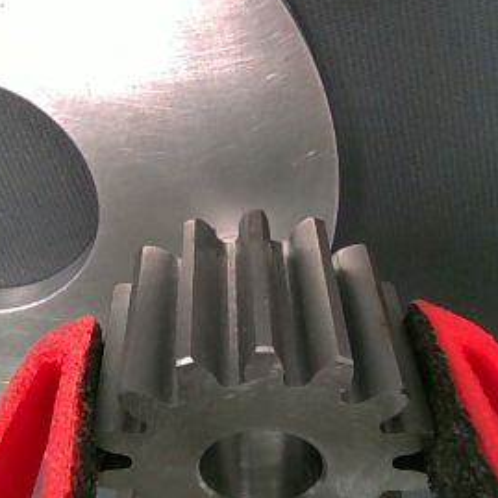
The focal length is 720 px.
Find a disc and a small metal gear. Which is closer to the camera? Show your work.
Disc: pixel (150, 93), depth ≈ 11.9 cm
Small metal gear: pixel (252, 417), depth ≈ 8.0 cm
Compare the depths: 8.0 < 11.9
Answer: small metal gear
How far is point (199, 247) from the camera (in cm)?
9.3
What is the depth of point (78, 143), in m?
0.124
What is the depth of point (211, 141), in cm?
12.3
